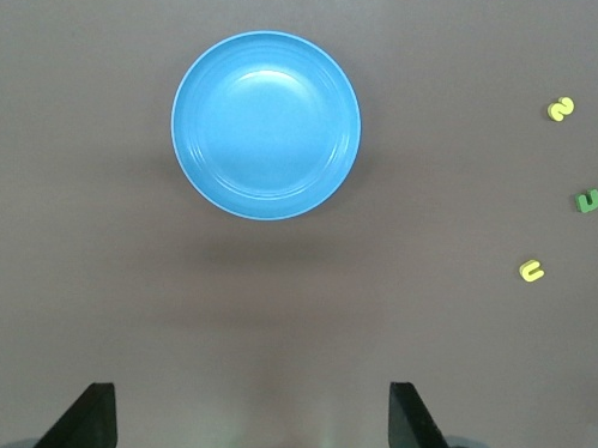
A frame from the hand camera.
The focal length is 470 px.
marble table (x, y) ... Not in the image.
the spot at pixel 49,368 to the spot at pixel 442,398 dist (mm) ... 529
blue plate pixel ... 267,126
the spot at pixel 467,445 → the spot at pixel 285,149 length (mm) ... 504
